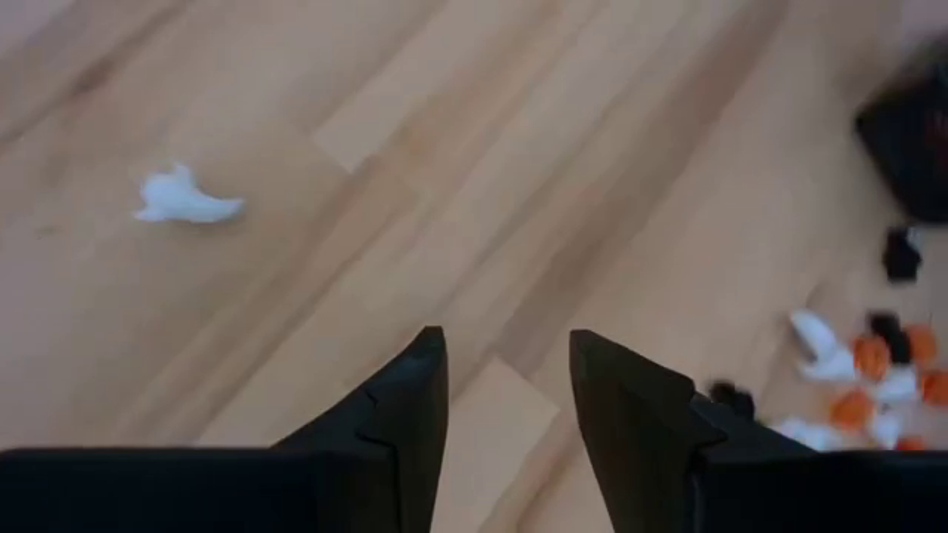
If you swept your eyes down from the top edge of the picture, which of the orange pumpkin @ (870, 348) or the white ghost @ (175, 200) would you come to first? the white ghost
If this image were spun half a turn, would the gripper appear left of the white ghost? yes
Should a stitched panorama frame go on the left or right edge to reveal more space on the side of the gripper opposite the orange pumpkin? left
After mirroring the image left-to-right, on which side of the gripper, right or left, would the white ghost sit? right
Does dragging the orange pumpkin leftward take it away from the middle of the image? no
Suppose the wrist-camera picture is spun 180 degrees. Of the white ghost or the orange pumpkin, which ends up closer to the image's bottom? the white ghost
